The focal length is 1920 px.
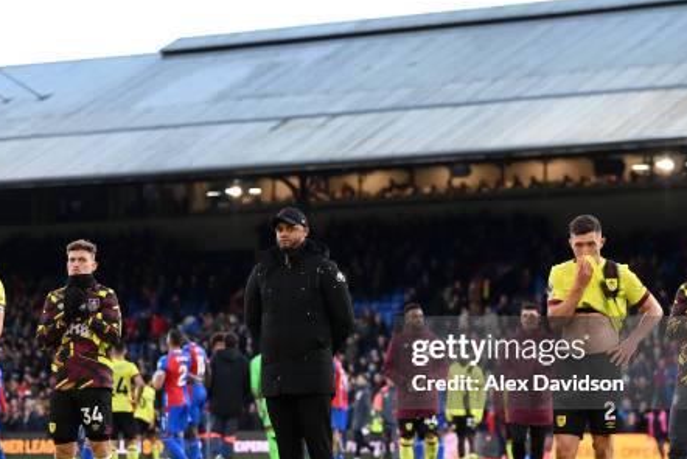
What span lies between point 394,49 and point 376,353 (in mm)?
11012

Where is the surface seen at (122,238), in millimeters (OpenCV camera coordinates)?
(-6453, 271, 55704)

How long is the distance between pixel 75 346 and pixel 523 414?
29.2ft

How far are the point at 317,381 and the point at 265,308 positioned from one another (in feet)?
2.25

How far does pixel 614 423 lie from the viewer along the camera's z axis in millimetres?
13363

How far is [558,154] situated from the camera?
3861 centimetres

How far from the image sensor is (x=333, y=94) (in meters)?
48.1

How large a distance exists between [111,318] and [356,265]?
35.5m

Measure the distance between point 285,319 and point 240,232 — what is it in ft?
134

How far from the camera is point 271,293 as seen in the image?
1392cm

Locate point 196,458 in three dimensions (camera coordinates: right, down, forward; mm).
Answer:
(-2184, 3397, 28403)

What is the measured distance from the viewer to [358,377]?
40910 mm

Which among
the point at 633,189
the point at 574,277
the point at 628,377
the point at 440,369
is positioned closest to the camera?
the point at 574,277

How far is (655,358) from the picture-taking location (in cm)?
3737

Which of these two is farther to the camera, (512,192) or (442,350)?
(512,192)

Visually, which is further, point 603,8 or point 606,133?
point 603,8

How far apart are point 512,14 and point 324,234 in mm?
7805

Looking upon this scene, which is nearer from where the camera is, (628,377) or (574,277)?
(574,277)

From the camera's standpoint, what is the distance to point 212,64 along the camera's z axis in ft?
180

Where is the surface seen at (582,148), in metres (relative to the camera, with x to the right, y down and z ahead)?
(4.74, -1.61, 38.18)

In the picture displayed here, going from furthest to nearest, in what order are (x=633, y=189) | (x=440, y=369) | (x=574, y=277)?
1. (x=633, y=189)
2. (x=440, y=369)
3. (x=574, y=277)

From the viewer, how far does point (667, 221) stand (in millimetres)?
47791

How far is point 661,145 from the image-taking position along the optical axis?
37367 mm
